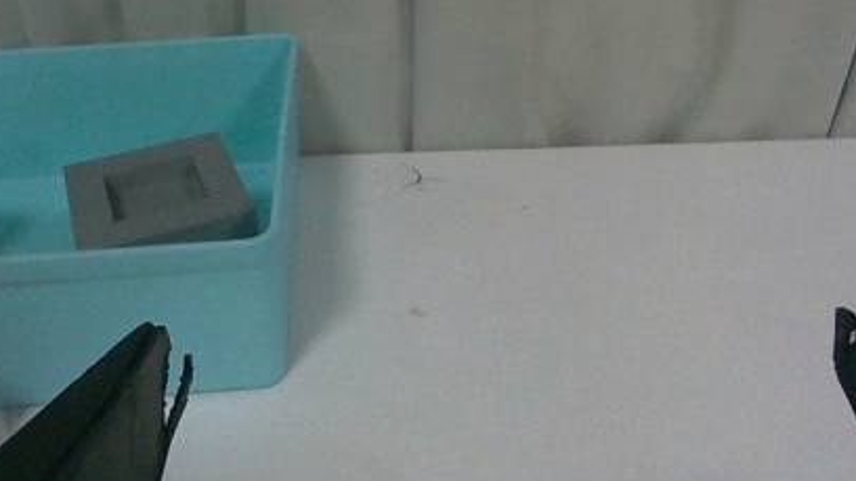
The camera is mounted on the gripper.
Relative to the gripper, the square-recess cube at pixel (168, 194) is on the left.
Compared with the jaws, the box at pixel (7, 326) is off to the left.
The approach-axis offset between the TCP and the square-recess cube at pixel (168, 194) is 31.1 cm.
